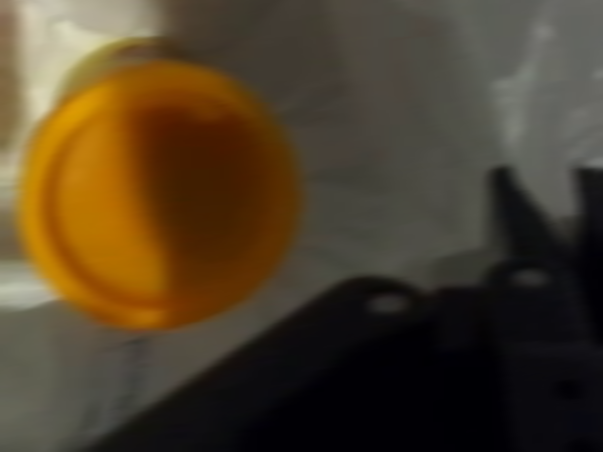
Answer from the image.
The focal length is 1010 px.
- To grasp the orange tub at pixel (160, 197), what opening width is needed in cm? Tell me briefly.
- roughly 5.1 cm
